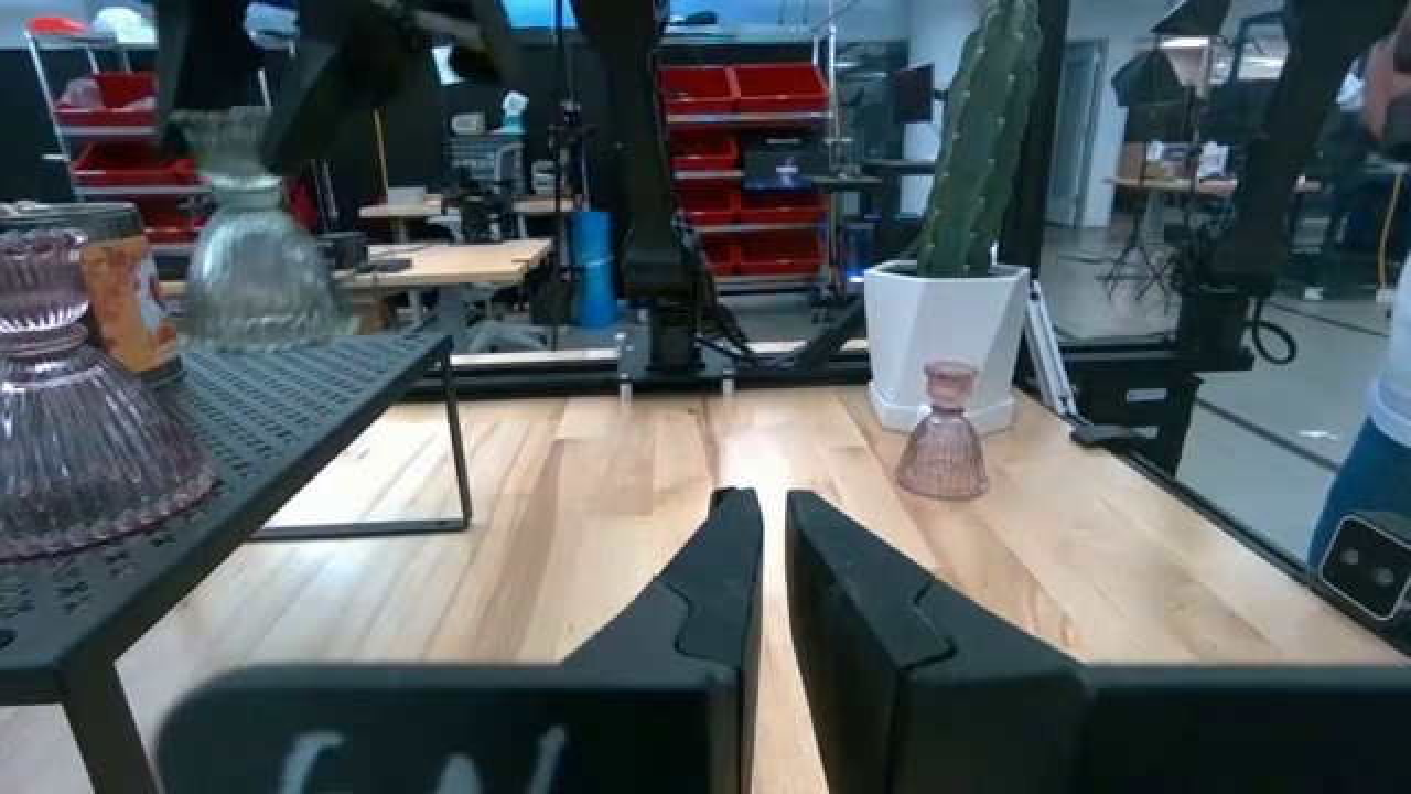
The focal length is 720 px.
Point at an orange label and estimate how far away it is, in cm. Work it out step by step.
Pixel: (120, 267)
Edges: (108, 240), (149, 368)
Apparent size = √((149 − 108)² + (368 − 240)²) = 134 px
True size ≈ 6.5 cm
Depth = focal length × true size ÷ apparent size = 720 × 6.5 ÷ 134 = 34.9 cm
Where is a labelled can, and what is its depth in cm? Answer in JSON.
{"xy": [128, 323], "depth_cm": 35.7}
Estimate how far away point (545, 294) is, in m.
2.377
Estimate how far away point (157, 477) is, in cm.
23.3
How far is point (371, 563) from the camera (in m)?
0.459
